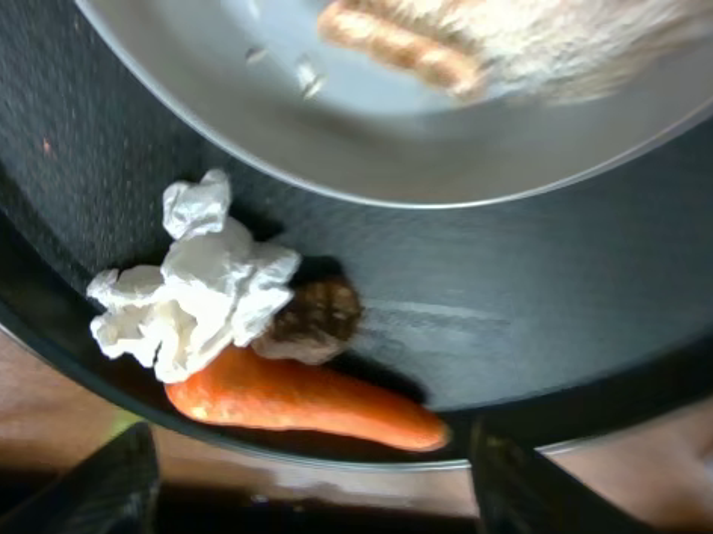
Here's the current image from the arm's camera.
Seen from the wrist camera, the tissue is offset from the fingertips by thirty-six millimetres to the left.
